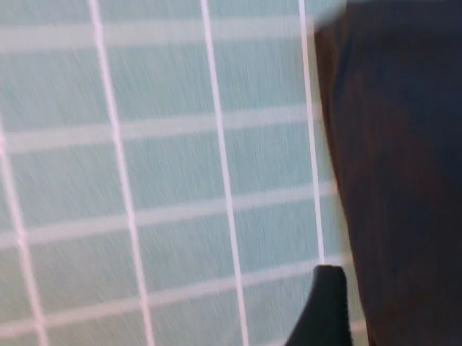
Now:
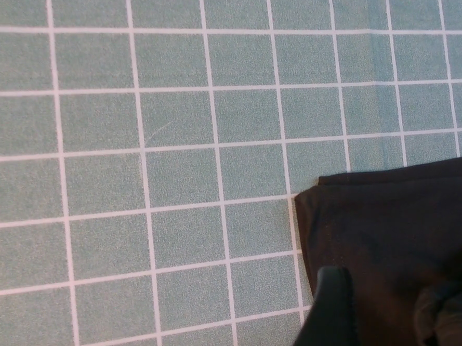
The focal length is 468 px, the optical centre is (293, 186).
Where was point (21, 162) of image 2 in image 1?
out of view
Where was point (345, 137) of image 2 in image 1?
out of view
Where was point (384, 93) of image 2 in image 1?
out of view
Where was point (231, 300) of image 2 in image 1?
[226, 176]
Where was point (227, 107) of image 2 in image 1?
out of view
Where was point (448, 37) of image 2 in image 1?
out of view
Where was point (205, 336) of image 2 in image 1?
[193, 222]
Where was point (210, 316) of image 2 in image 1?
[199, 196]
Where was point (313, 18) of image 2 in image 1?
out of view
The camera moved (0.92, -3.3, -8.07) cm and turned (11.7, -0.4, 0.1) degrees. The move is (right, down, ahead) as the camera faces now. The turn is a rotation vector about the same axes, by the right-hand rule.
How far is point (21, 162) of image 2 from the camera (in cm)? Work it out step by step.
Match in image 1: out of view, so can't triangulate
Depth by eye ~ 28.3 cm
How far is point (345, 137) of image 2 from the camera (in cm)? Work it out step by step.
Match in image 1: out of view, so can't triangulate
Depth by eye ~ 34.5 cm
